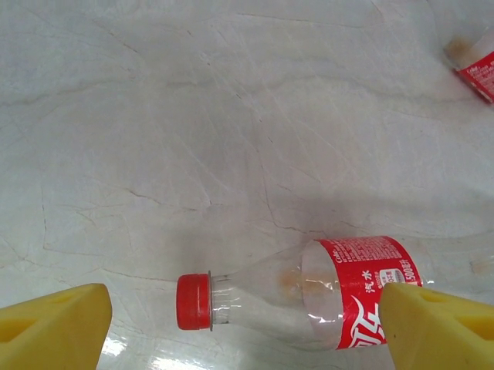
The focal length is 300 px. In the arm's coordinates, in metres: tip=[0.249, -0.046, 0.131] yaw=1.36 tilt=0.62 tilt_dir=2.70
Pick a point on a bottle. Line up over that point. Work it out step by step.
Bottle: at (309, 297)
Spot straight below the gripper: (217, 263)
Error right in the image ~ 0.041 m
Error up in the image ~ -0.012 m
Image right, in the arm's axes = (cos(yaw), sin(yaw)) = (cos(1.36), sin(1.36)) = (0.209, 0.978)
Image up, in the arm's axes = (-sin(yaw), cos(yaw)) = (-0.978, 0.209)
Move = error right * image right + error up * image up = 0.041 * (0.209, 0.978) + (-0.012) * (-0.978, 0.209) = (0.020, 0.038) m
Target = tip + move = (0.249, -0.046) + (0.020, 0.038) = (0.269, -0.008) m
Length of the move = sqrt(0.020**2 + 0.038**2) = 0.043 m
Lined up before the move (within 0.02 m)? 0.043 >= 0.02, so no
